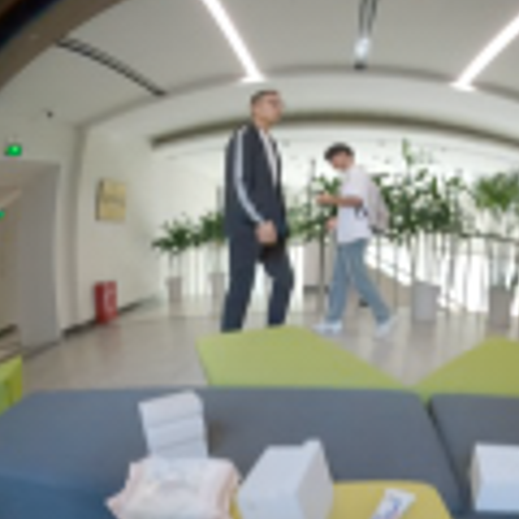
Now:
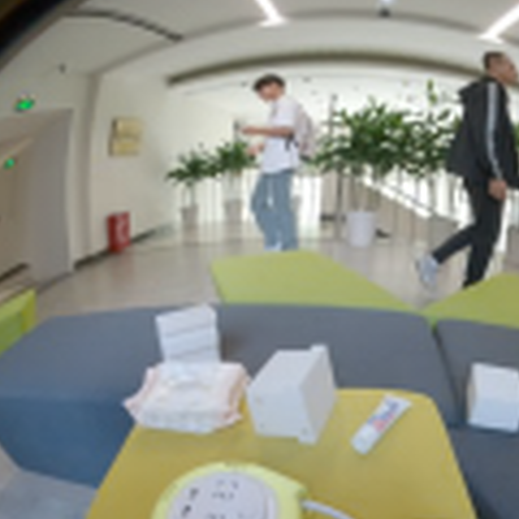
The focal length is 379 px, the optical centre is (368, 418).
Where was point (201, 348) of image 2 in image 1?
[187, 439]
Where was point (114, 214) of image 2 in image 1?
[101, 282]
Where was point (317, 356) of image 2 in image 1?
[312, 454]
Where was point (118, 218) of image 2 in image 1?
[105, 287]
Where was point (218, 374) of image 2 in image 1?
[206, 472]
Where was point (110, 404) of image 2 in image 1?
[95, 495]
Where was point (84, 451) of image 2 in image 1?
out of view
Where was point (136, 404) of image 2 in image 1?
[119, 504]
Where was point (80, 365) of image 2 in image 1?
[64, 448]
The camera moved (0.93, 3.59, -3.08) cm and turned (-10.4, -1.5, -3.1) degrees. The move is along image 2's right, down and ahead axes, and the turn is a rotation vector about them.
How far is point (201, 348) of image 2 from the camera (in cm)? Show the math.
Same point in image 1: (187, 439)
Lens distortion: too large to triangulate
Depth ≈ 61.1 cm
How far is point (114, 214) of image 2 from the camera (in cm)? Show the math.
Same point in image 1: (101, 282)
Lens distortion: too large to triangulate
Depth ≈ 354.7 cm
